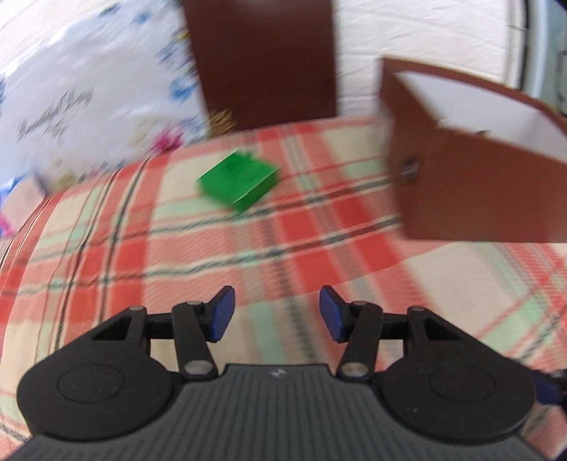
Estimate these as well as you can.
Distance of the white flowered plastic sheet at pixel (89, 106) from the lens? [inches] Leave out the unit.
11.1
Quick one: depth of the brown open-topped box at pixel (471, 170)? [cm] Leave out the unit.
13.5
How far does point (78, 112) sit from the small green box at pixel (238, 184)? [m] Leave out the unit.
0.291
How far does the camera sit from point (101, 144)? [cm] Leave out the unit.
32.8
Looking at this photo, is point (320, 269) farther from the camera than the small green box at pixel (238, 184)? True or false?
False
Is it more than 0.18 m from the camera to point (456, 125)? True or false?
True
